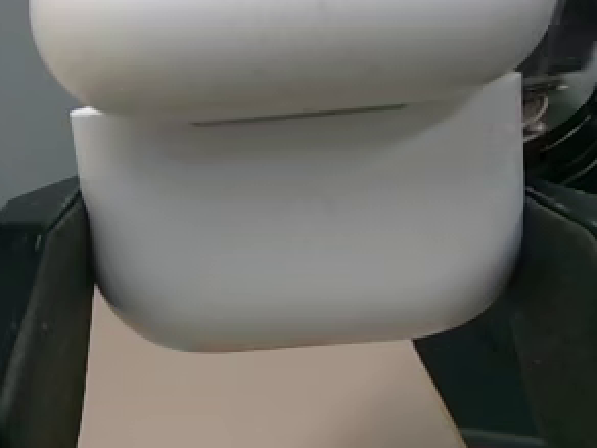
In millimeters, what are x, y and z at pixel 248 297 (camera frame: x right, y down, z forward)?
(-6, 8, 92)

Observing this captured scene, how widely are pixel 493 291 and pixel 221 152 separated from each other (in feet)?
0.114

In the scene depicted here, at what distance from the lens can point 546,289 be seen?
3.55 inches

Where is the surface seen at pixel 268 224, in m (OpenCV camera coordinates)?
(-0.003, 0.000, 0.089)

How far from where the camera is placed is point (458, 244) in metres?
0.090

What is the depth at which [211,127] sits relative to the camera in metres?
0.085

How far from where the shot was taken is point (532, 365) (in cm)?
9.3

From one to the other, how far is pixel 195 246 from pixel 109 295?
0.043 ft

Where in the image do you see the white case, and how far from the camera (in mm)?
(299,105), 80 mm

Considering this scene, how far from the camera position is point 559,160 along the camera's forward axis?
0.303m

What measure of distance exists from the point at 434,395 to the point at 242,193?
0.410 m

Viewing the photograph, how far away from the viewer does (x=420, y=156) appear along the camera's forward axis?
87 millimetres

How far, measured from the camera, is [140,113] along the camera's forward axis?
0.079 m

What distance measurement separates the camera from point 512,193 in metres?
0.092

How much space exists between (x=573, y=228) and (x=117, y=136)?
48mm
